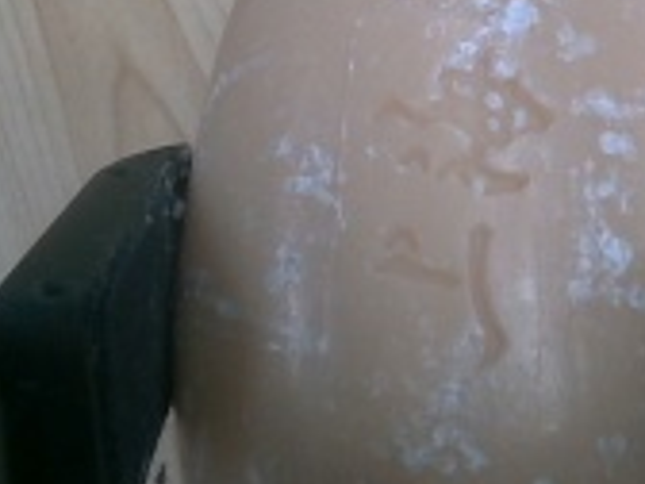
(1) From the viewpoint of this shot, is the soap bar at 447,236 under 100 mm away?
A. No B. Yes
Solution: B
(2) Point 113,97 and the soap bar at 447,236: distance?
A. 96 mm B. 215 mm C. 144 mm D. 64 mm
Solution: A
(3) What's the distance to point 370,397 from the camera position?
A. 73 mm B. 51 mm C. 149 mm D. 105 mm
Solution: A
